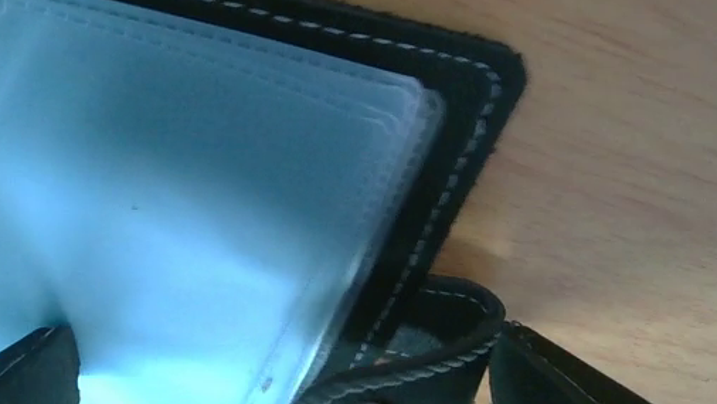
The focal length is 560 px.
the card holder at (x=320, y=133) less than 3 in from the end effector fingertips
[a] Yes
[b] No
[a] Yes
